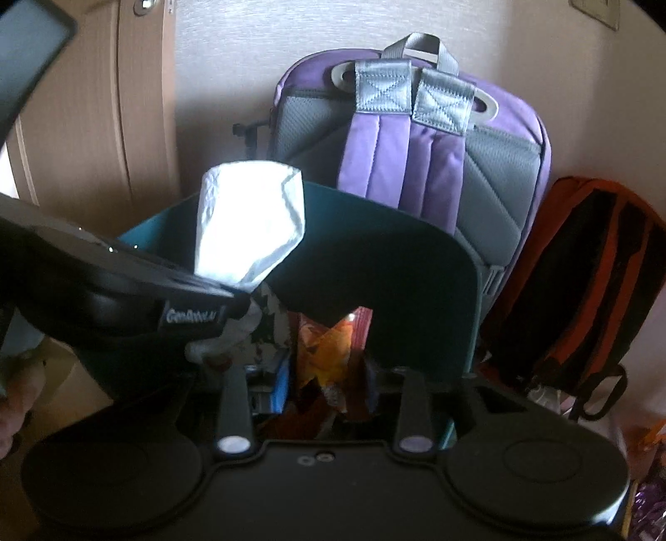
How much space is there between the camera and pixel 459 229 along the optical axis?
0.943ft

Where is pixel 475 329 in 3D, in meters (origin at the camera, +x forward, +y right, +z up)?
(0.147, 0.078, -0.024)

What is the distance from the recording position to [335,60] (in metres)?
0.236

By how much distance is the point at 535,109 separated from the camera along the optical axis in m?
0.319

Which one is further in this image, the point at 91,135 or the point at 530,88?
the point at 91,135

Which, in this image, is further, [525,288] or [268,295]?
[525,288]

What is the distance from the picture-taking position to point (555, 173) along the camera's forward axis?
354 mm

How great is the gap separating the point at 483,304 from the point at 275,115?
1.066 ft

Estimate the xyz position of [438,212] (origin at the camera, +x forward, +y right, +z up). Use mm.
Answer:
(266, 104, 64)

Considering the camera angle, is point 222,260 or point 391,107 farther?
point 391,107

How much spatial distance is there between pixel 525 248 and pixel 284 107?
0.370m

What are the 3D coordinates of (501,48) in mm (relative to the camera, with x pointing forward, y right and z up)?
(291, 250, 327)

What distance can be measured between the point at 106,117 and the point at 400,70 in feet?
2.050

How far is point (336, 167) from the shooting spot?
11.49 inches

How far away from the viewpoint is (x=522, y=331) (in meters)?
0.395

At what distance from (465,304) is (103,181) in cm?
79.3

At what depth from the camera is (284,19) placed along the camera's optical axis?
1.259 ft

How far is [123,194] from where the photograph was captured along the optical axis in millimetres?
611

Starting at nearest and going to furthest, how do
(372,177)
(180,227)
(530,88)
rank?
(180,227)
(372,177)
(530,88)

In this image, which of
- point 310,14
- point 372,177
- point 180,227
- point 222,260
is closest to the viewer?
point 222,260

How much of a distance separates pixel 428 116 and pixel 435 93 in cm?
2.3

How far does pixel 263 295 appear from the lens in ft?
0.987

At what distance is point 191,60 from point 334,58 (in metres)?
0.449
